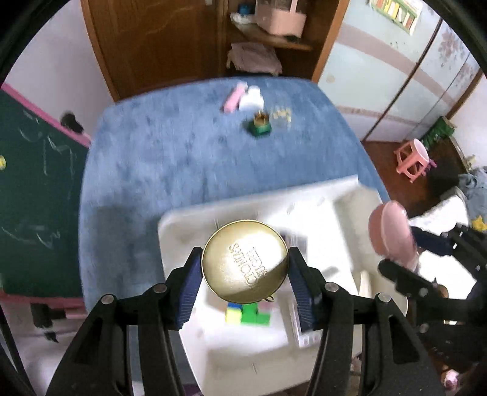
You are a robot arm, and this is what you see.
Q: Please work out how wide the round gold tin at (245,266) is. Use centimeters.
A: Approx. 4.8cm
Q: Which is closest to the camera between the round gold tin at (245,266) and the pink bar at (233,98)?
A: The round gold tin
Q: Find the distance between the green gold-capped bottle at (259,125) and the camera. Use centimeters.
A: Approx. 32.8cm
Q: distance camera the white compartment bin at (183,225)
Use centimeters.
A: Approx. 22.5cm
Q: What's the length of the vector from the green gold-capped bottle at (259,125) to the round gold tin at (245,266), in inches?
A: Approx. 11.5in
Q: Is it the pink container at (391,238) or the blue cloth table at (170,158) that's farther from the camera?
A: The blue cloth table
